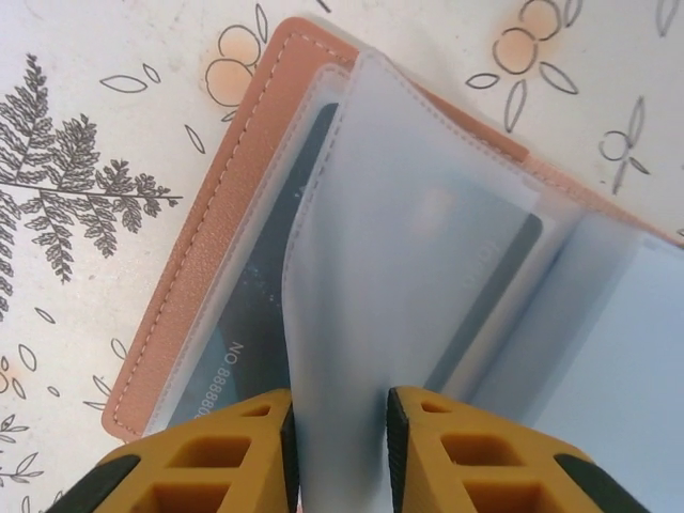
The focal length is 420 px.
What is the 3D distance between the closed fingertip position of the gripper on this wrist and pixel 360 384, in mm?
6

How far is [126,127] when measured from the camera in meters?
0.090

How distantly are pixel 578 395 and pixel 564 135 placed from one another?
0.060m

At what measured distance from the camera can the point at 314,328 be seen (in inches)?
3.71

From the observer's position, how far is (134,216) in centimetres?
9.4

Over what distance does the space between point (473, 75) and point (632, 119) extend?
0.124 feet

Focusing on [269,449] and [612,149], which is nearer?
[269,449]

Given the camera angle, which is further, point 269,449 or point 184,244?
point 184,244

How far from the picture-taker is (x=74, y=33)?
0.086 metres

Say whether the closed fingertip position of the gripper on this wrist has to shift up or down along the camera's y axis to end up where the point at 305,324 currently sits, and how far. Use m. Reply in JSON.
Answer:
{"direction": "up", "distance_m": 0.019}

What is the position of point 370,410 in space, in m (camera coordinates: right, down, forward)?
(0.006, 0.036, 0.096)

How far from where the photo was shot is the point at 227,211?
9.2 cm

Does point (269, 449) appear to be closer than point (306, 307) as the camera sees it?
Yes

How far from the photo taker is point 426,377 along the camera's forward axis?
10.3cm

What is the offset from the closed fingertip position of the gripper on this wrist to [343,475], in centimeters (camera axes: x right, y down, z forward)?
(0.0, 1.6, 0.2)

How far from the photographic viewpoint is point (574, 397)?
97 millimetres

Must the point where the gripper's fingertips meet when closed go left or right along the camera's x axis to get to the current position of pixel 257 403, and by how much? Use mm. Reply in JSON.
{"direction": "left", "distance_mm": 17}

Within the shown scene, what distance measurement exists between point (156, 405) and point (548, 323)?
96mm

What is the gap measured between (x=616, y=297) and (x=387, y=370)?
0.174ft

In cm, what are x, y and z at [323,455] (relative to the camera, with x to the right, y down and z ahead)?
(-0.4, 4.5, 9.4)

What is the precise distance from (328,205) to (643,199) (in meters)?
0.074

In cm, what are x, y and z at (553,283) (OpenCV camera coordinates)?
(4.8, 0.6, 9.6)

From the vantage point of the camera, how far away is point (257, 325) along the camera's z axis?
0.100m

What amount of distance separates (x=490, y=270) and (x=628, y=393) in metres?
0.043

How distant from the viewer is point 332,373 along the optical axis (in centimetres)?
9.4
